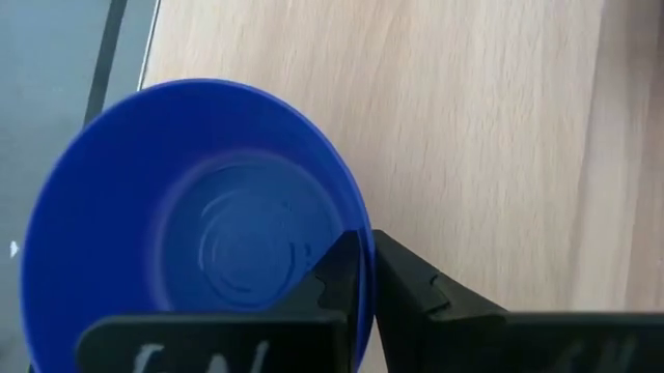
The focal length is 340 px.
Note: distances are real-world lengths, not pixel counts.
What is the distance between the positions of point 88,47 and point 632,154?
5.096 feet

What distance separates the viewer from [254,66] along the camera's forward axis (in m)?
0.144

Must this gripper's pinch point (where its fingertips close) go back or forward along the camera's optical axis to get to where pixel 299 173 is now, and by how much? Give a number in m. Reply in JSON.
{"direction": "forward", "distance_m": 0.026}

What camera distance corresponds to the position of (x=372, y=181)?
0.428 feet

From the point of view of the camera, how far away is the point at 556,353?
0.117 ft

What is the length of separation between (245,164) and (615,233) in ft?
0.553

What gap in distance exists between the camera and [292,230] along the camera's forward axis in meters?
0.135

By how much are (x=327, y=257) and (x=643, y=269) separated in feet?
0.508

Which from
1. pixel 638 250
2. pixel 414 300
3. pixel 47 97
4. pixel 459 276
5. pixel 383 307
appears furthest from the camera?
pixel 47 97

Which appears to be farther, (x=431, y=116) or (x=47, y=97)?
(x=47, y=97)

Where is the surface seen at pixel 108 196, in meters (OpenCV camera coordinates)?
(-0.084, 0.002, 0.124)

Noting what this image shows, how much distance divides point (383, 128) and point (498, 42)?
5.4 cm

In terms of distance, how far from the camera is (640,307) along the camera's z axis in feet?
0.482

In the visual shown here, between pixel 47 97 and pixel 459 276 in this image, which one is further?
pixel 47 97

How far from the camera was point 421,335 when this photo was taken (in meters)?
0.060

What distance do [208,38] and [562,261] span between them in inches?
6.62

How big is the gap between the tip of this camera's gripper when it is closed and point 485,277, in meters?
0.046

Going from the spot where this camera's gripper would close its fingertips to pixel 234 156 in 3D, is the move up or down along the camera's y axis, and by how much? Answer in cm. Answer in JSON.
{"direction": "up", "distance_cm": 3.3}

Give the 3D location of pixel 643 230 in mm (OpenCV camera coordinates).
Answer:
(139, 18, 150)

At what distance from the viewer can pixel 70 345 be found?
4.23 inches

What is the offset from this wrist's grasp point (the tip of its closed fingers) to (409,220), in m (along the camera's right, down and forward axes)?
(0.018, -0.008, 0.017)

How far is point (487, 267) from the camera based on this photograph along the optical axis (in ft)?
0.392

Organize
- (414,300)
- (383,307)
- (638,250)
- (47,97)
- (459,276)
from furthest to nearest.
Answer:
(47,97) → (638,250) → (459,276) → (383,307) → (414,300)

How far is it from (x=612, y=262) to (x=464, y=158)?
0.308ft

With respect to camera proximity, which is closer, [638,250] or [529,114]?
[529,114]

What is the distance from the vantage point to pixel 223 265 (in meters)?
0.139

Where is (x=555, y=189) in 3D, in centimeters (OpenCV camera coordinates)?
(7.8, -0.1, 11.8)
